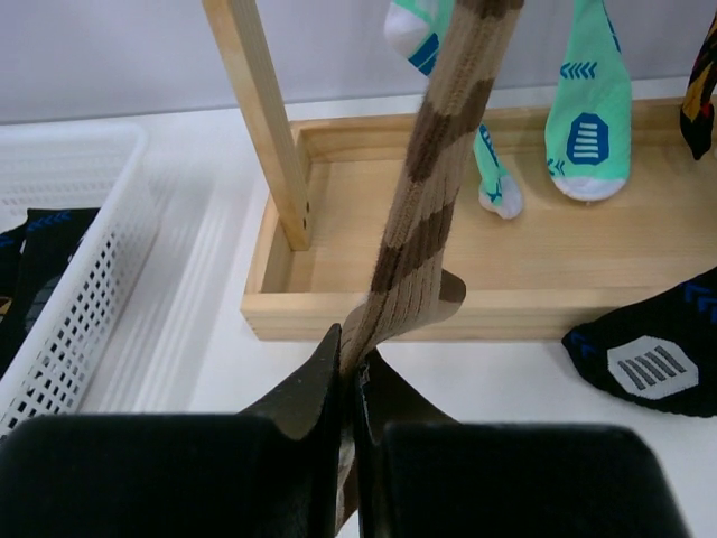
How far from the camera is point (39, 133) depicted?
421 mm

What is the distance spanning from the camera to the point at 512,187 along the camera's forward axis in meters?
0.409

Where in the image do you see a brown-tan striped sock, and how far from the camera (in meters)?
(431, 202), 0.081 meters

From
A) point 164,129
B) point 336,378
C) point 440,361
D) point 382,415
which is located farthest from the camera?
point 164,129

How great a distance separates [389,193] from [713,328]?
0.967 feet

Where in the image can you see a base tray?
[448,270]

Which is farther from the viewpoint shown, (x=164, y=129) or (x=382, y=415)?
(x=164, y=129)

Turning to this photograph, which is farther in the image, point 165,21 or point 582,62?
point 165,21

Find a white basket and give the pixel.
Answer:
(67, 281)

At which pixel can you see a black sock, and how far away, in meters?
(655,353), 0.264 meters

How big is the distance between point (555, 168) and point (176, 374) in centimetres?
38.0

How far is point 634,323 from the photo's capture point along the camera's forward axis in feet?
0.853

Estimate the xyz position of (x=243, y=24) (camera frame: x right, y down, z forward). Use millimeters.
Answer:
(-70, -151, 264)

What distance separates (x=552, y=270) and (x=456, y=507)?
379mm

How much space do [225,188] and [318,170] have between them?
4.27 inches

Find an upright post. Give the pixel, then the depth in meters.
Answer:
(263, 112), 0.300 meters

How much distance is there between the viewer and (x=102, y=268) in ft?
1.165

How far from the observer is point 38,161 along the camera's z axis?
0.437 meters

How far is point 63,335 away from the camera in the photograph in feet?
1.028

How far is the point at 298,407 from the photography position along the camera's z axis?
0.080 m

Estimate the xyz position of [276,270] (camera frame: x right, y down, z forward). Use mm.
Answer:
(-70, -2, 375)

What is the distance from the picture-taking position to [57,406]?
0.319m
